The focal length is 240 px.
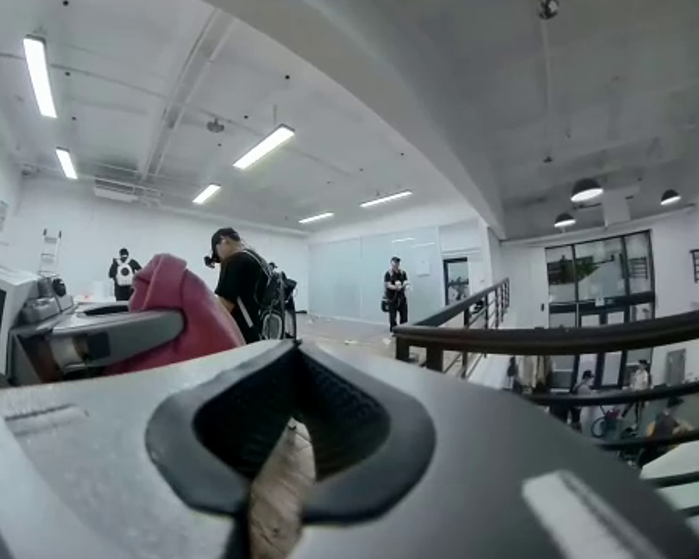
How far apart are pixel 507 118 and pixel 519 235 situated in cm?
447.4

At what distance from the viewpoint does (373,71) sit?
2.661 ft

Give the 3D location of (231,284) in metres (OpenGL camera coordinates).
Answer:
(-0.588, -0.042, -1.099)

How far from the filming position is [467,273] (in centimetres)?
779.6

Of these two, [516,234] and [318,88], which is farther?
[516,234]

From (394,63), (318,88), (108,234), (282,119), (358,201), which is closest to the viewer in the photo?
(394,63)

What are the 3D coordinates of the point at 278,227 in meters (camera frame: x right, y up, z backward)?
(-2.128, 1.528, -6.735)

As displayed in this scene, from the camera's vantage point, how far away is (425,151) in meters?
1.601

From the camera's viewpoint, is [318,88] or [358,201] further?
[358,201]

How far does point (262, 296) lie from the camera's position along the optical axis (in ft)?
3.845

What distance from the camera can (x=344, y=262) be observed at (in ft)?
22.121

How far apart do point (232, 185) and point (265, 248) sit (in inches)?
81.99

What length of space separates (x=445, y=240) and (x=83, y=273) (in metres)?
9.529

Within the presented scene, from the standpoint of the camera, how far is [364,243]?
6362 mm

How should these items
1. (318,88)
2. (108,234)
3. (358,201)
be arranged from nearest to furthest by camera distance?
1. (318,88)
2. (108,234)
3. (358,201)

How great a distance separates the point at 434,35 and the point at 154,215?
6.202 meters

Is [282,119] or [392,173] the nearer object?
[282,119]

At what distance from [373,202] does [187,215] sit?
454.3 cm

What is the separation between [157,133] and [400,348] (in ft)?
13.199

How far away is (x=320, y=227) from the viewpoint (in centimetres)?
725.5

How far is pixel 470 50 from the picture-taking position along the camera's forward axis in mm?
1813

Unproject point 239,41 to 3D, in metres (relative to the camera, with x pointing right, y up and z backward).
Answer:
(-1.011, 2.350, -1.413)

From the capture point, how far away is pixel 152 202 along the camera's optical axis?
12.502 ft
